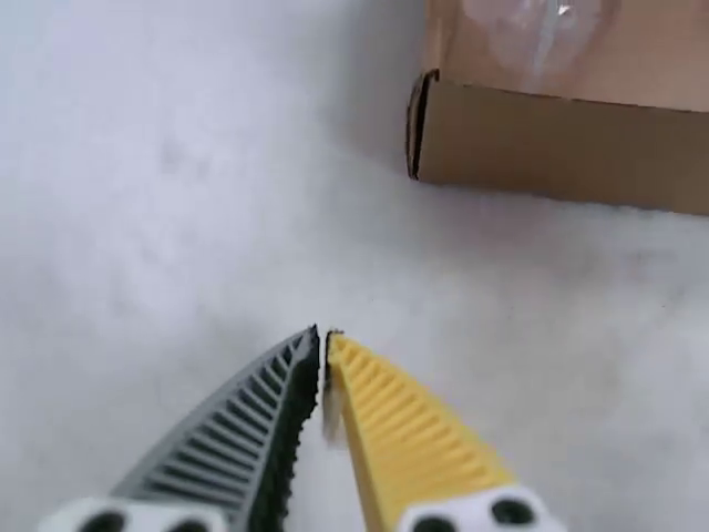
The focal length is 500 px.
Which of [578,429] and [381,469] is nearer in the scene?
[381,469]

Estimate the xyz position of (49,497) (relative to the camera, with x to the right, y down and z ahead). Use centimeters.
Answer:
(-9.0, 6.7, 14.6)

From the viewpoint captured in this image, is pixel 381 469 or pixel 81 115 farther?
pixel 81 115

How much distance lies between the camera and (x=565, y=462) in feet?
0.48

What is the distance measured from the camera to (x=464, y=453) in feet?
0.30

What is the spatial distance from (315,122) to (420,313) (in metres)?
0.09

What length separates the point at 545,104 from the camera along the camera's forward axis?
0.460ft

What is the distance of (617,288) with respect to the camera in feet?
0.55

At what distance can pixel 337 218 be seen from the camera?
0.18m

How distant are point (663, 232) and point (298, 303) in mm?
130

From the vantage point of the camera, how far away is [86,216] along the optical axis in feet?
0.62

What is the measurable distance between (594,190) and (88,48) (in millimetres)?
223

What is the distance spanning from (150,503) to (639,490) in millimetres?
133

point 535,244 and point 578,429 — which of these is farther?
point 535,244

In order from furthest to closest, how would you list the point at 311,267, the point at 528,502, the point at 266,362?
the point at 311,267
the point at 266,362
the point at 528,502

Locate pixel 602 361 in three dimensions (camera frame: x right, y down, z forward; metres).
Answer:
(0.077, 0.030, 0.158)

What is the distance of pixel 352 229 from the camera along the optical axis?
7.14 inches

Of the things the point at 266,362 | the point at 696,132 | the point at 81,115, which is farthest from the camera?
the point at 81,115

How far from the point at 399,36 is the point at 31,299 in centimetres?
18.1

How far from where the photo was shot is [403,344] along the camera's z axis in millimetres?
162

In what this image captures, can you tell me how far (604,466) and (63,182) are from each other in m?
0.21

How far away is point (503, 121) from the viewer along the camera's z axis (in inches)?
5.85

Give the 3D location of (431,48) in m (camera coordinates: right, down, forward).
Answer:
(0.022, -0.064, 0.146)
